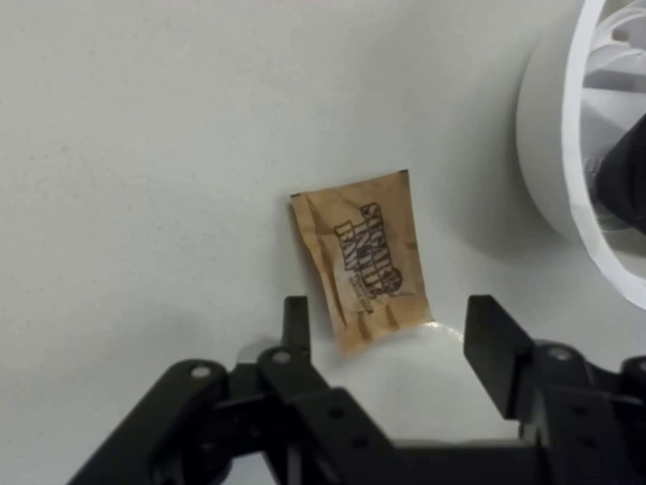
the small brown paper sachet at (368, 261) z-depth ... 0.200 metres
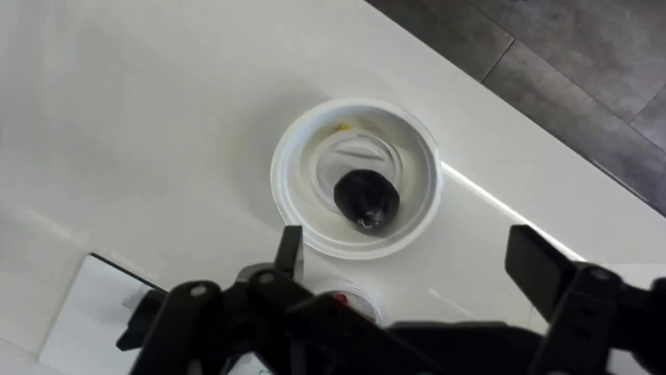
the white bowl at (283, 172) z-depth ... 0.346 metres
